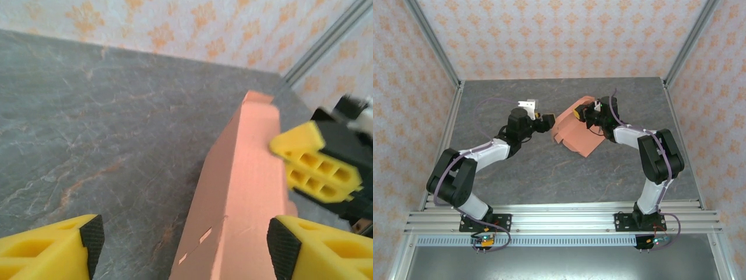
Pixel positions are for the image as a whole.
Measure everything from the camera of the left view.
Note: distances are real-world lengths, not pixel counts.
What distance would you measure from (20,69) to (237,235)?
13.23 inches

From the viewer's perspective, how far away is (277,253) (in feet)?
0.279

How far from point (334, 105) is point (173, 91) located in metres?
0.513

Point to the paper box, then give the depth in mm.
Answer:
(245, 175), 161 mm

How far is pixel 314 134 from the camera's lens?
6.65 inches

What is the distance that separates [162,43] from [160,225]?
1.186ft

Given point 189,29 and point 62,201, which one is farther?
point 189,29

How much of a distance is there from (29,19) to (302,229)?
436 millimetres

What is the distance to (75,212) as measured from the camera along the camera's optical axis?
22.7 cm

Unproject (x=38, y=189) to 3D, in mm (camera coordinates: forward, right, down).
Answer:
(224, -143, 48)

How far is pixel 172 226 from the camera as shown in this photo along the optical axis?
0.861 ft

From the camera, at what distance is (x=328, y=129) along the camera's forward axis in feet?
0.581

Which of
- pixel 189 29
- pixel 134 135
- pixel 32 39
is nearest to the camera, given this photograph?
pixel 134 135

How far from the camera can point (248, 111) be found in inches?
8.99

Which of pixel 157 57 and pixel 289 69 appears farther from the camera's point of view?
pixel 289 69

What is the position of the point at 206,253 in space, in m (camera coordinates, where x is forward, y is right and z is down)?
(0.134, 0.014, 0.066)

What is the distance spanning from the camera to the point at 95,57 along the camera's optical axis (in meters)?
0.383

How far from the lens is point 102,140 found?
291mm
